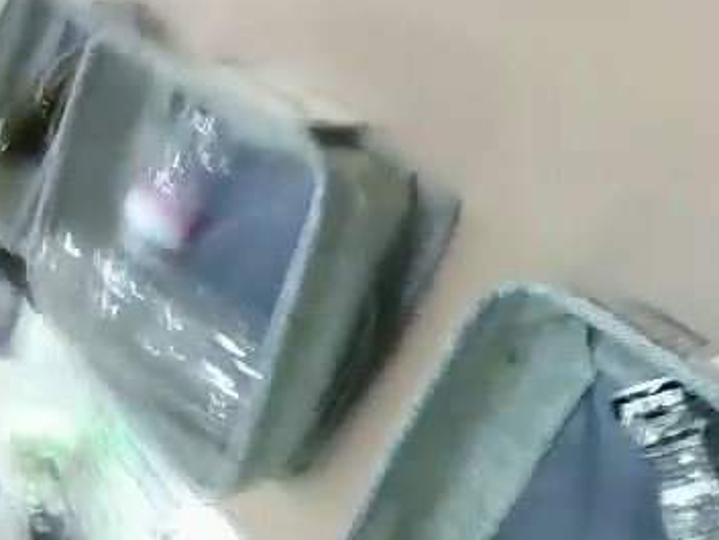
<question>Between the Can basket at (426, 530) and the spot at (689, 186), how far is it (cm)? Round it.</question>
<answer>That's roughly 24cm.</answer>
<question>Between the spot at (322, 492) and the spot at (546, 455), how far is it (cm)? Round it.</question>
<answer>That's roughly 17cm.</answer>
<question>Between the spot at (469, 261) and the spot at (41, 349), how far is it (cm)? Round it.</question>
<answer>That's roughly 74cm.</answer>
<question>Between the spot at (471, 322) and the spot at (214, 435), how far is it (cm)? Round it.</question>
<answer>That's roughly 23cm.</answer>
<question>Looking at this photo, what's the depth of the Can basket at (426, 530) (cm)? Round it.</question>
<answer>About 39cm.</answer>
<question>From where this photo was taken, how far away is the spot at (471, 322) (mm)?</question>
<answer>It's 323mm away.</answer>
